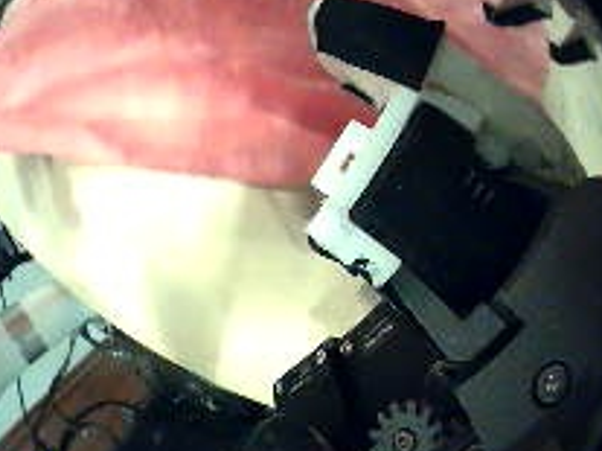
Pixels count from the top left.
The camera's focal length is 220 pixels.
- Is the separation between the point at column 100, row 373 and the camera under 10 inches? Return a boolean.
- False
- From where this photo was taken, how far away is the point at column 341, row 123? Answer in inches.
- 3.8 inches
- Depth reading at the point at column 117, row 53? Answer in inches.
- 3.5 inches
